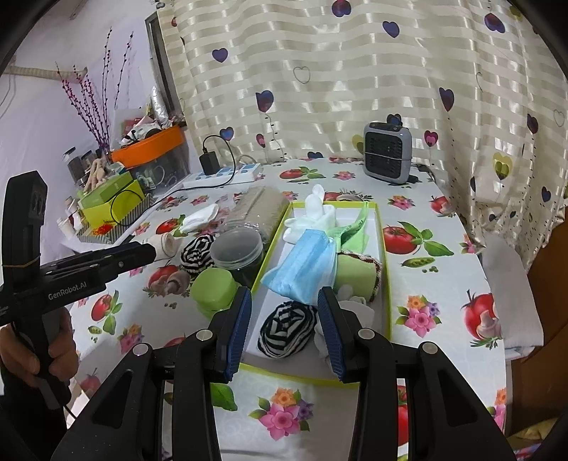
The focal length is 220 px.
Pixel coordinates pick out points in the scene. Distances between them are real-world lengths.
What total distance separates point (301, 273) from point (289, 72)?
519mm

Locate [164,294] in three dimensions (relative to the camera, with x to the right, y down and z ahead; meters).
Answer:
(-0.192, 0.092, 0.310)

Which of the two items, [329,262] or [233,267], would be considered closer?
[329,262]

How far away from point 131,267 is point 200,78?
64.3 centimetres

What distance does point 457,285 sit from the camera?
0.218 meters

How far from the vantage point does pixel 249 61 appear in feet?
1.515

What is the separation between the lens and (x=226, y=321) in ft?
0.290

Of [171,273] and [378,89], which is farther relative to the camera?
[378,89]

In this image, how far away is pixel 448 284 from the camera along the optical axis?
0.224 metres

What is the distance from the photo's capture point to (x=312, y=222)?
29.5 cm

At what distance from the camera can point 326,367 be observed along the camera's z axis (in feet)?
0.615

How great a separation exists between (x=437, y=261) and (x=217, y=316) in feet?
0.994

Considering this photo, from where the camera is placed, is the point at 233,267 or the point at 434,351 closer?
the point at 434,351

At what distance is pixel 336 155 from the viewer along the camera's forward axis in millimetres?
609

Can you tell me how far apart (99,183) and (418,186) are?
3.853ft

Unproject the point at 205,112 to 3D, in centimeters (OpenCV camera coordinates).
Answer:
(-25.3, -40.7, 59.4)

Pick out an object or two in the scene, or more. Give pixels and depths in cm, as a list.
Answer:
- light green cloth (355, 227): 24.6 cm
- black-and-white striped sock ball (288, 328): 20.8 cm
- pale blue pleated face mask (302, 266): 22.0 cm
- white glove (312, 213): 29.3 cm

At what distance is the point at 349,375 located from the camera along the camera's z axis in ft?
0.212
